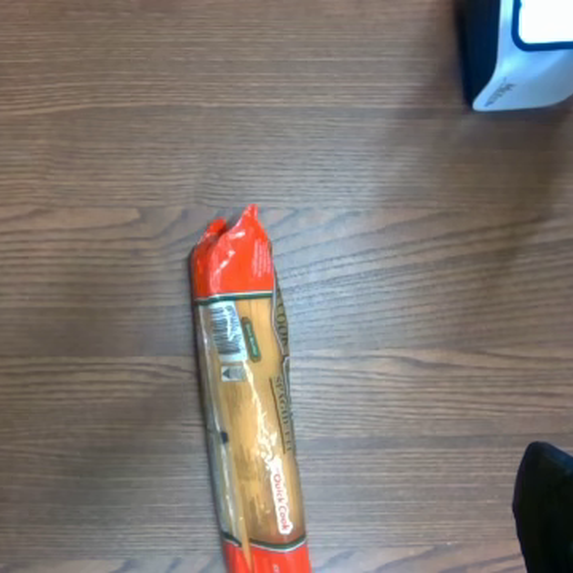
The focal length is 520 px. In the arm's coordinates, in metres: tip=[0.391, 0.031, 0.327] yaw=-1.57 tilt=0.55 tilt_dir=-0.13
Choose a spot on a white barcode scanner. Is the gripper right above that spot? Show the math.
White barcode scanner: at (535, 40)
Where the gripper would land: (203, 368)
Gap right in the picture ≈ 0.251 m
Gap up in the picture ≈ 0.254 m
Picture right, in the arm's axes = (cos(yaw), sin(yaw)) = (cos(-1.57), sin(-1.57)) = (0.001, -1.000)
Picture up, in the arm's axes = (-sin(yaw), cos(yaw)) = (1.000, 0.001)
Move = gap right × picture right + gap up × picture up = 0.251 × (0.001, -1.000) + 0.254 × (1.000, 0.001) = (0.254, -0.251) m
New position = tip + move = (0.391, 0.031) + (0.254, -0.251) = (0.645, -0.220) m
Distance to move = √(0.254² + (-0.251)²) = 0.357 m
Lined up (within 0.02 m)? 0.357 ≥ 0.02, so no
